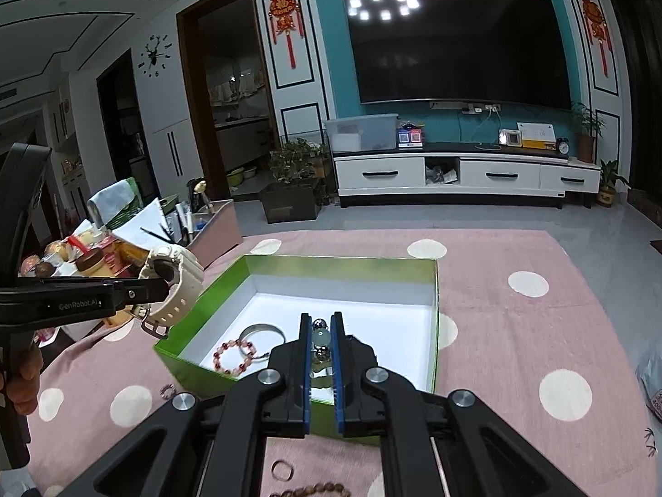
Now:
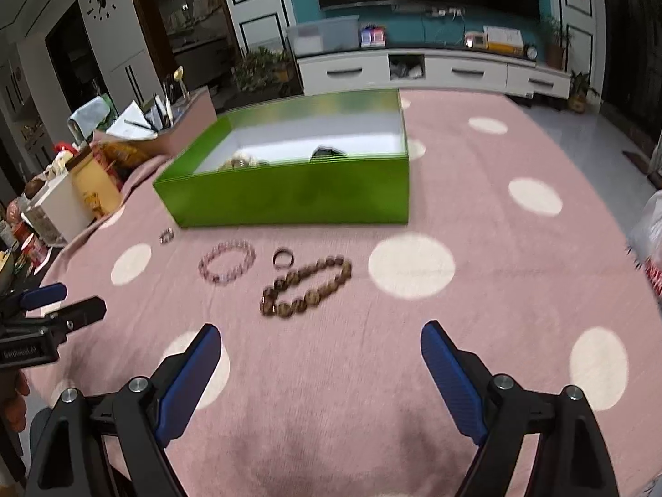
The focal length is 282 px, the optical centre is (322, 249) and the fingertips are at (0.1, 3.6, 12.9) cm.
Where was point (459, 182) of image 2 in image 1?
[489, 384]
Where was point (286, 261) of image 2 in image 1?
[285, 473]
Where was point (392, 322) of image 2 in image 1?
out of view
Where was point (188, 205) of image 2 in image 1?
[187, 374]
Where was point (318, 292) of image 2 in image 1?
out of view
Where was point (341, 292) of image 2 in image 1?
out of view
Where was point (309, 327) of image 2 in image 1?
out of view
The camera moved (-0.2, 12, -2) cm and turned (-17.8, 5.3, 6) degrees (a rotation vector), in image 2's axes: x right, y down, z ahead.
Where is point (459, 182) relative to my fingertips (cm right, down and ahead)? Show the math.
Same point in image 1: (489, 384)
Lens distortion: too large to triangulate
Depth by eye ≈ 28.6 cm
Right of the camera ≈ 15.6 cm
Down from the camera ≈ -7.6 cm
Offset = (right, down, depth) - fingertips = (15.6, -7.6, 28.6) - (0.1, 3.6, 12.9) = (15.5, -11.2, 15.7) cm
Would the fingertips close on that exact spot? no
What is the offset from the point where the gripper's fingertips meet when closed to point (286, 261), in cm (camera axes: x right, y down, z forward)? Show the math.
Same point in image 1: (285, 473)
Lens distortion: too large to triangulate
Depth by eye ≈ 25.3 cm
Right of the camera = (x - centre x) · depth / focal length = (286 - 322) · 25.3 / 282 = -3.2 cm
Down from the camera = (y - centre y) · depth / focal length = (261 - 249) · 25.3 / 282 = 1.1 cm
Offset = (right, down, depth) - fingertips = (-3.2, 1.1, 25.3) - (0.1, 3.6, 12.9) = (-3.3, -2.5, 12.4) cm
Would the fingertips close on that exact spot? no
